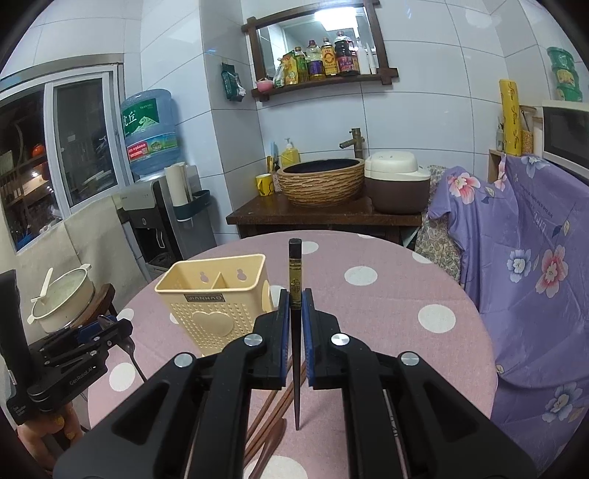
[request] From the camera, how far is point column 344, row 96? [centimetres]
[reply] About 96.4 cm
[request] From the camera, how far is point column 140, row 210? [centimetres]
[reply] About 83.0 cm
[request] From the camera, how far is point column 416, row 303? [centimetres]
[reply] About 35.5 cm
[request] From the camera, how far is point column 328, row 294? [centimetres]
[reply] About 42.7 cm
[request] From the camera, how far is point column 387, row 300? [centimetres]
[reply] About 38.0 cm
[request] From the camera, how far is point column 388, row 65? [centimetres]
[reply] About 78.2 cm
